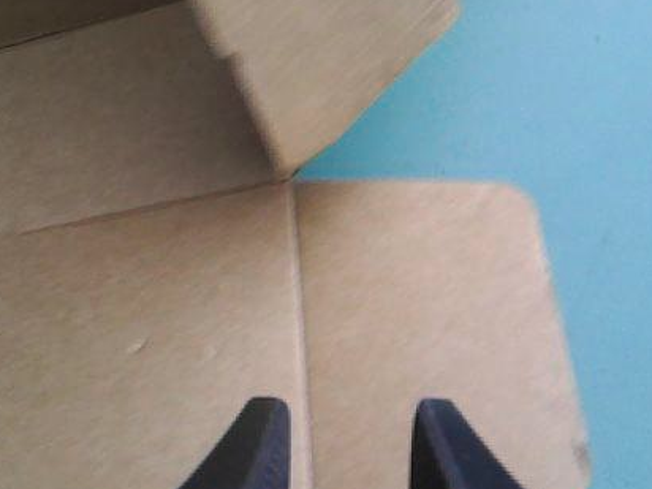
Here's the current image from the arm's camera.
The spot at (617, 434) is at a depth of 13.8 in.
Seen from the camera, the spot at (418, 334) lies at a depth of 14.5 in.
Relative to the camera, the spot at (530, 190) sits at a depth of 16.7 in.
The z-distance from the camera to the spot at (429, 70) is 18.5 in.
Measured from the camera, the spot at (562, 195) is 16.6 in away.
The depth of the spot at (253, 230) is 15.7 in.
